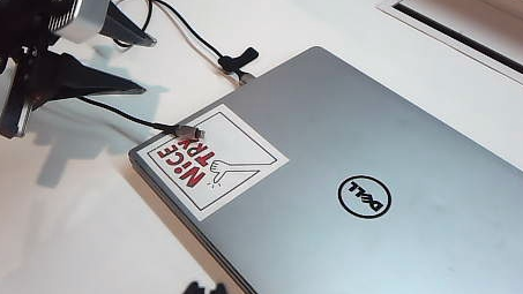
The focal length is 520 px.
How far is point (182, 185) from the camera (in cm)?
41.0
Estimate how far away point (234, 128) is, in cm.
45.4
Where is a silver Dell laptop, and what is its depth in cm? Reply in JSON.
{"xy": [391, 245], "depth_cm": 37.3}
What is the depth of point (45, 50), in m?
0.363
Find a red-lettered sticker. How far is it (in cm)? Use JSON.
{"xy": [207, 172], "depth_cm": 41.9}
